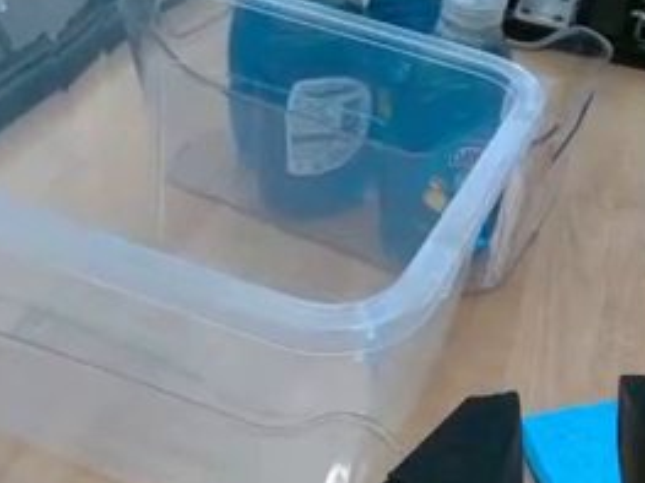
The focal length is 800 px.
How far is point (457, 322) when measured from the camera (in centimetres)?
42.4

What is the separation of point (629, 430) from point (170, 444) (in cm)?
24.4

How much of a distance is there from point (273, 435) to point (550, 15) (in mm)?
567

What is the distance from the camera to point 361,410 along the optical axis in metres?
0.247

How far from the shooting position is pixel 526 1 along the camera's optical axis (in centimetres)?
73.1

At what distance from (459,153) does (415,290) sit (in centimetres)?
17.8

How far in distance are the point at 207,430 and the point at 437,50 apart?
0.619 feet

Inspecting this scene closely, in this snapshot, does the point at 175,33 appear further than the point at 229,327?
Yes

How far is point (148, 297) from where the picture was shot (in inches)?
8.87

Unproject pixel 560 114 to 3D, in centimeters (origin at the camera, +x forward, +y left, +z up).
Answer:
(60.6, -18.7, 10.1)

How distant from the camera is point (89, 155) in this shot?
0.462m

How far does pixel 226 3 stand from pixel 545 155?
264mm

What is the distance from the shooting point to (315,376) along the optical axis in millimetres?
241

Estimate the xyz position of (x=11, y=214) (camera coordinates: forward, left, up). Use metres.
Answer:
(0.244, 0.085, 0.007)

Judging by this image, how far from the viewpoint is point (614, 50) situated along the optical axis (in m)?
0.692

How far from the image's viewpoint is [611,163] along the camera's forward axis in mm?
558

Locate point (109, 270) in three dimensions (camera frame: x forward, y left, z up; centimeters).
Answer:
(23.0, 5.6, -0.8)

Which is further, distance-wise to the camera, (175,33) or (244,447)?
(175,33)

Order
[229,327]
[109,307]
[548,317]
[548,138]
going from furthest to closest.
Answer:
1. [548,138]
2. [548,317]
3. [109,307]
4. [229,327]

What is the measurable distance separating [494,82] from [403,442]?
168 millimetres

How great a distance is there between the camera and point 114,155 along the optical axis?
47.8 centimetres

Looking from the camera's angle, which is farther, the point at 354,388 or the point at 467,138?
the point at 467,138

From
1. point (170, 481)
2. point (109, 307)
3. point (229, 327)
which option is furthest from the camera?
point (170, 481)
